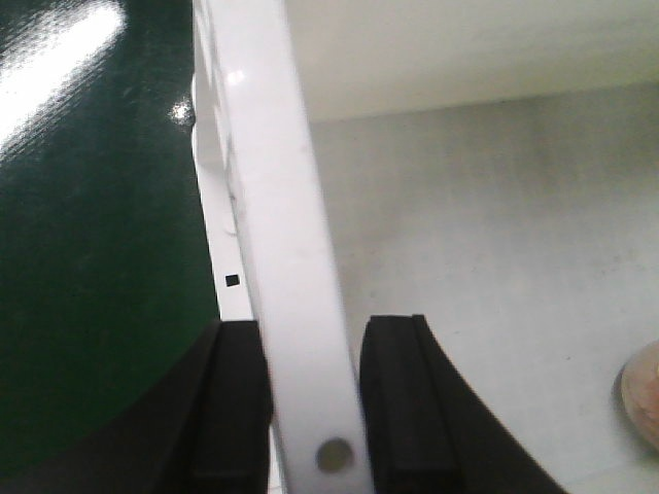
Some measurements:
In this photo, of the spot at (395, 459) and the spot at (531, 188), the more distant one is the spot at (531, 188).
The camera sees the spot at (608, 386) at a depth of 0.335 meters.
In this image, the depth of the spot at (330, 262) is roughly 0.090 meters.
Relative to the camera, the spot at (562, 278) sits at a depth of 0.341 meters.
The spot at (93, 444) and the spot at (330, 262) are 0.045 meters apart.
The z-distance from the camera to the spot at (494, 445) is 0.072 meters.
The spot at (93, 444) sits 0.070 meters from the camera.
